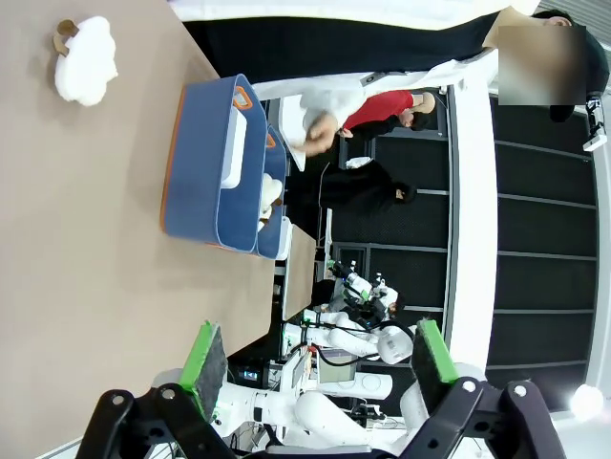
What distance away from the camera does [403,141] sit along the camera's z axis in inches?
173.24

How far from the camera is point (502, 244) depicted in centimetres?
395.7

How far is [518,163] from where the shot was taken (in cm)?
399.7

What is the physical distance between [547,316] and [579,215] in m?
1.49

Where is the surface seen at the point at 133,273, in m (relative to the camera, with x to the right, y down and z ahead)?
(-0.227, 0.051, 0.418)

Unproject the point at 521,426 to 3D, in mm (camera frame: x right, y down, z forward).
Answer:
(59, 52, 70)

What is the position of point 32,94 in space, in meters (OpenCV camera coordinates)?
(-0.249, -0.128, 0.227)

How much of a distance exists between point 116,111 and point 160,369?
378 millimetres

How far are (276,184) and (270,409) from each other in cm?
63.8

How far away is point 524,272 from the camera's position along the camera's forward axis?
153.13 inches

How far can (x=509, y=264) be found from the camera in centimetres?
393.3

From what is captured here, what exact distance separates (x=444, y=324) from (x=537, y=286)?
1415 millimetres

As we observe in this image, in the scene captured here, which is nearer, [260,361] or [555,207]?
[260,361]

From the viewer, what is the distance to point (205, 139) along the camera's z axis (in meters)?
0.48

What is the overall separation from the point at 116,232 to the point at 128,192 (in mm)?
54

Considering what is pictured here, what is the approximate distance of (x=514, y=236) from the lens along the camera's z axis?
3.94 m

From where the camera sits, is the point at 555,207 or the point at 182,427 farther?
the point at 555,207

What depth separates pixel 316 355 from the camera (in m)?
2.55

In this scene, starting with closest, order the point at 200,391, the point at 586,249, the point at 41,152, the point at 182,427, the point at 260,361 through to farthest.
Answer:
the point at 182,427 < the point at 200,391 < the point at 41,152 < the point at 260,361 < the point at 586,249

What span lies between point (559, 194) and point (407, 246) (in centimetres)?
237.8

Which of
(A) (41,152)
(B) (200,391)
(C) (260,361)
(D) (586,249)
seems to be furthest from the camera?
(D) (586,249)

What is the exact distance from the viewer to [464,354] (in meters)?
3.88

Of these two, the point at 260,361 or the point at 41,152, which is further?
the point at 260,361
